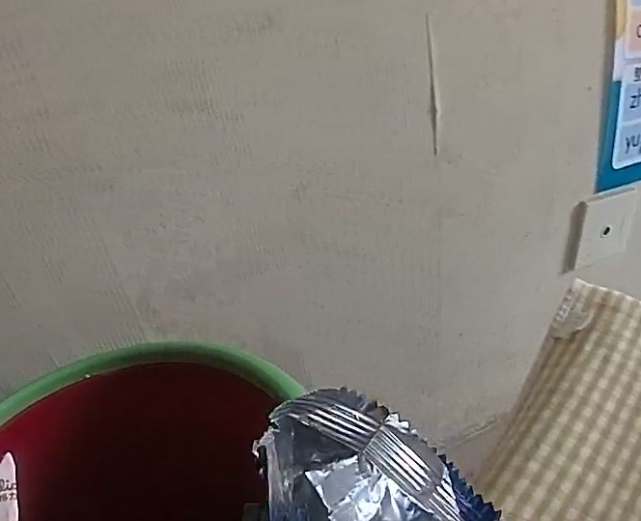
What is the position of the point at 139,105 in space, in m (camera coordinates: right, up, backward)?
(-0.109, 0.099, -0.350)

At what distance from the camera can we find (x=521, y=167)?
0.507 m

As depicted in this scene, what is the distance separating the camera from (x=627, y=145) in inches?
21.61

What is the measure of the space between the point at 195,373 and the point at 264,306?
144mm

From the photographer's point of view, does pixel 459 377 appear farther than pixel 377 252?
Yes

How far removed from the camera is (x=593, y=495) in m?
0.258

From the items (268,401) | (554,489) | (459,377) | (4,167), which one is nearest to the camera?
(554,489)

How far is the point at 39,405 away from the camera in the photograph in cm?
33.1

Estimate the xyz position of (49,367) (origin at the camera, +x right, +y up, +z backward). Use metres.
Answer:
(-0.208, -0.077, -0.417)

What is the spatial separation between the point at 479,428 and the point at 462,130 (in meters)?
0.420

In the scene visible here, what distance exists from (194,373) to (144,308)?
0.367 feet

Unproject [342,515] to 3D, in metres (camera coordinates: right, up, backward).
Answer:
(0.005, -0.051, -0.112)

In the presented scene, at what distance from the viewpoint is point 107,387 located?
0.347 metres

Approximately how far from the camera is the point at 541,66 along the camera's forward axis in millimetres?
455

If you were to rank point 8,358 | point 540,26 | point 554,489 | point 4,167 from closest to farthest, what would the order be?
point 554,489 < point 4,167 < point 8,358 < point 540,26

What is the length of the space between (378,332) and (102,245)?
26.9 centimetres

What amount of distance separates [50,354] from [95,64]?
21.9 centimetres

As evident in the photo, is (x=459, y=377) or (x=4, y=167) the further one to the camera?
(x=459, y=377)

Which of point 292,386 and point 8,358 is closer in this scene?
point 292,386

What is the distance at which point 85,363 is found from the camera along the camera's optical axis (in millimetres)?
341

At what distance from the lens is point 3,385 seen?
405 mm

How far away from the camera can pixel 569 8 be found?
434 mm

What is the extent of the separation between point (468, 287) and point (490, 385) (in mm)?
174
